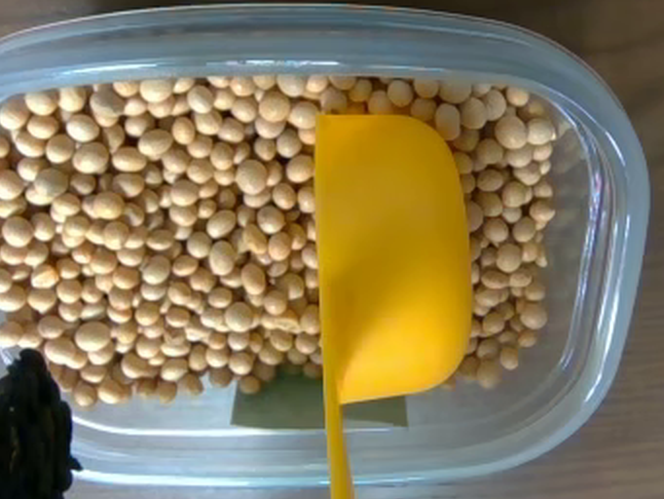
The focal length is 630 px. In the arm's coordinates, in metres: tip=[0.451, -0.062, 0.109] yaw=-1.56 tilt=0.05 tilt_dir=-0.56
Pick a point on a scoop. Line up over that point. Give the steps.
Scoop: pixel (390, 207)
Going straight down, the gripper lands at: (351, 276)
Gap right in the picture ≈ 0.008 m
Gap up in the picture ≈ 0.012 m
Picture right, in the arm's axes = (cos(yaw), sin(yaw)) = (cos(-1.56), sin(-1.56)) = (0.011, -1.000)
Picture up, in the arm's axes = (-sin(yaw), cos(yaw)) = (1.000, 0.011)
Move = gap right * picture right + gap up * picture up = 0.008 * (0.011, -1.000) + 0.012 * (1.000, 0.011) = (0.012, -0.008) m
New position = tip + move = (0.451, -0.062) + (0.012, -0.008) = (0.463, -0.070) m
Distance to move = sqrt(0.012^2 + (-0.008)^2) = 0.014 m
Lined up to begin with (within 0.02 m)? 0.014 < 0.02, so yes
